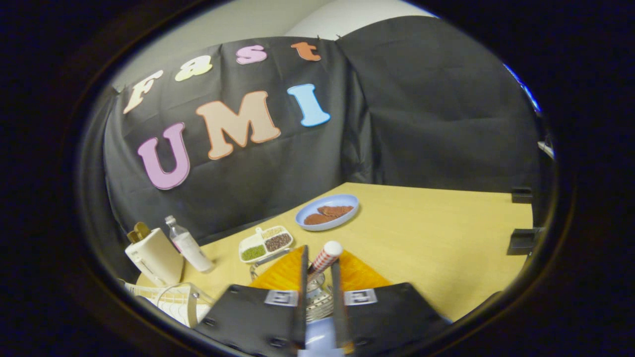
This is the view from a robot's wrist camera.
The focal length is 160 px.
Does the surface at <349, 166> appear closer to the camera than the surface at <353, 219> in this picture? no
Which one is closer up, the surface at <353, 128> or the surface at <240, 106>? the surface at <240, 106>
What's the distance from my viewpoint to the surface at <238, 126>, in centimetres? ~64.4 centimeters
Determine the distance from the surface at <240, 106> to the surface at <238, 126>. Report lengths in centimetres. ~12.1 centimeters
the depth at the surface at <318, 79>, in centimetres? ~82.5 centimeters
